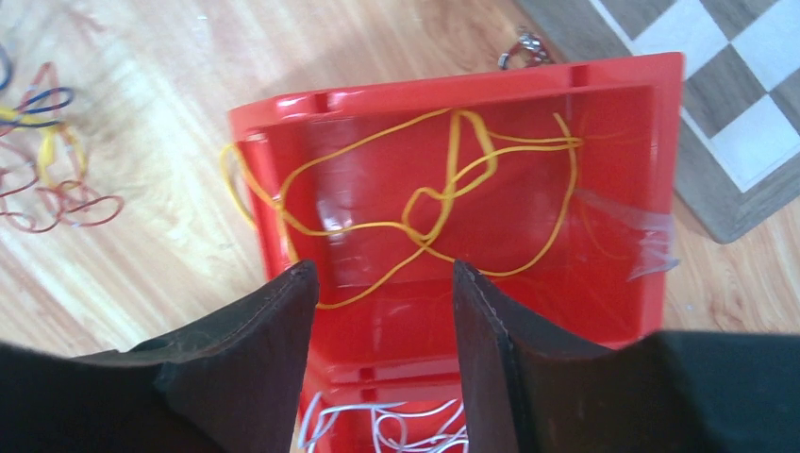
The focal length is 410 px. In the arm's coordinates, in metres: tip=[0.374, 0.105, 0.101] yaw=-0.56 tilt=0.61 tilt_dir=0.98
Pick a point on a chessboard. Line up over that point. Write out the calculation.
Chessboard: at (734, 37)
Going straight down, the gripper lands at: (384, 217)
Offset right in the image ≈ 0.159 m
Offset up in the image ≈ 0.088 m
Image right, in the arm's axes = (cos(yaw), sin(yaw)) = (cos(-0.56), sin(-0.56)) = (0.847, -0.531)
Image up, in the arm's axes = (-sin(yaw), cos(yaw)) = (0.531, 0.847)
Move = offset right · image right + offset up · image up = 0.159 · (0.847, -0.531) + 0.088 · (0.531, 0.847) = (0.181, -0.010) m
New position = tip + move = (0.374, 0.105) + (0.181, -0.010) = (0.555, 0.095) m
Length of the move = √(0.181² + (-0.010)²) = 0.181 m
Already lined up (within 0.02 m)? 0.181 ≥ 0.02, so no
